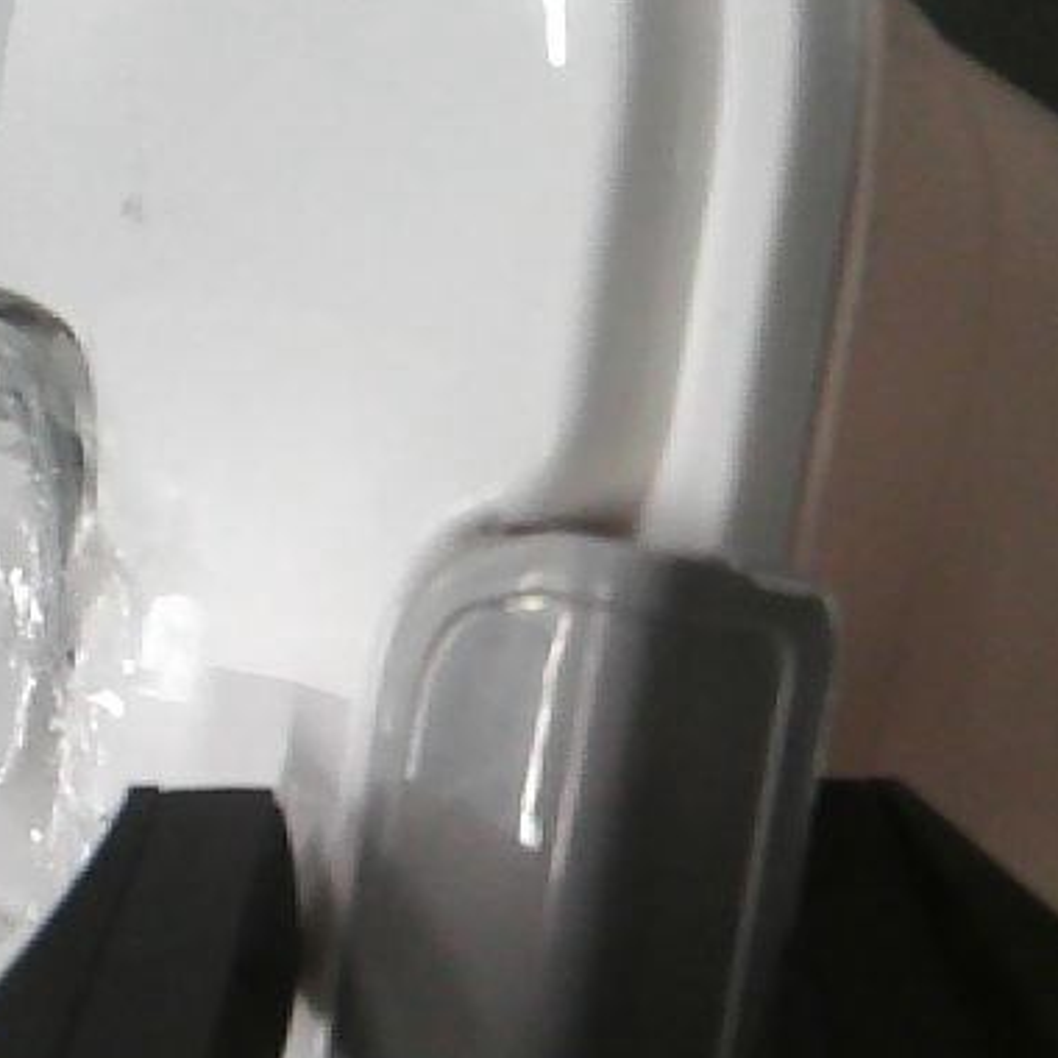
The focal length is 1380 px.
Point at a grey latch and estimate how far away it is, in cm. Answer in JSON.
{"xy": [583, 856], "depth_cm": 8.6}
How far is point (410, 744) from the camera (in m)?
0.10
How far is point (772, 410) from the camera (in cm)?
9.4
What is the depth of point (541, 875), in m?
0.09
